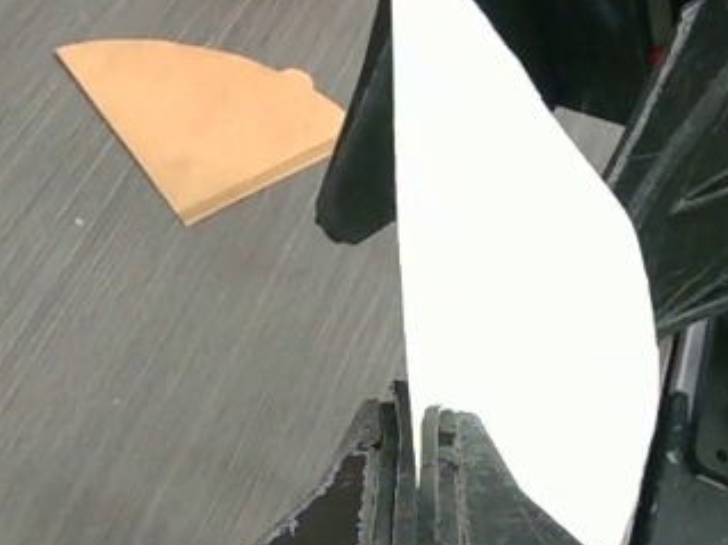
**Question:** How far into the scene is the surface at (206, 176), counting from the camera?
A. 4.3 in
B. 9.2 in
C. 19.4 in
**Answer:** C

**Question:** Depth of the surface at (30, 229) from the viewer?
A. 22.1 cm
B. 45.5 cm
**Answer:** B

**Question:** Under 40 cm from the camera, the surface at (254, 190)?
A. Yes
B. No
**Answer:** B

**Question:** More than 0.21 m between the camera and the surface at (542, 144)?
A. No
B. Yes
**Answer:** A

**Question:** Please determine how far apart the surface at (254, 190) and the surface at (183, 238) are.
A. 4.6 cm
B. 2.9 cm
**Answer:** A

